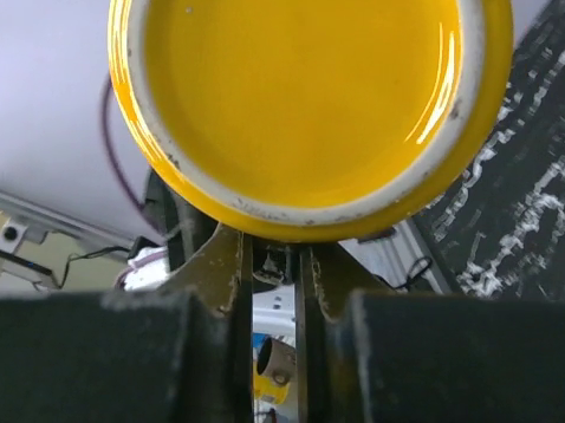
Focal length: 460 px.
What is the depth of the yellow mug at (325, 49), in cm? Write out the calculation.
True size ≈ 7.7 cm
Edges: (109, 49), (511, 49)
Size in pixels = 511 − 109 = 402 px
Depth = focal length × true size / size in pixels = 460 × 7.7 / 402 = 8.8 cm
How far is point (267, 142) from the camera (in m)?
0.09
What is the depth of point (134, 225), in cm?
81.5
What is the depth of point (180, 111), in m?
0.09
